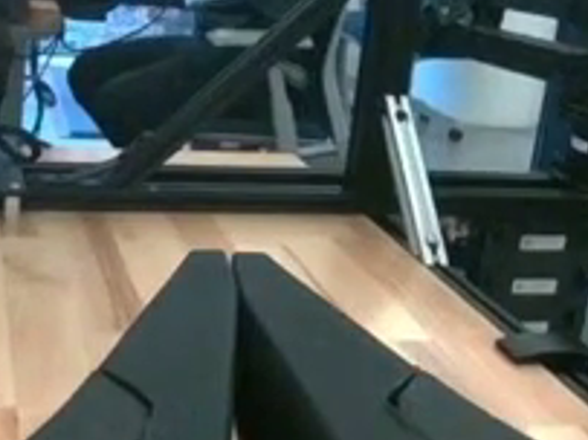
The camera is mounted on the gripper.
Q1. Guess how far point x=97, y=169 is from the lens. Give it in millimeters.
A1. 791mm, roughly.

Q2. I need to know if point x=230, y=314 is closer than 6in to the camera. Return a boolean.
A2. true

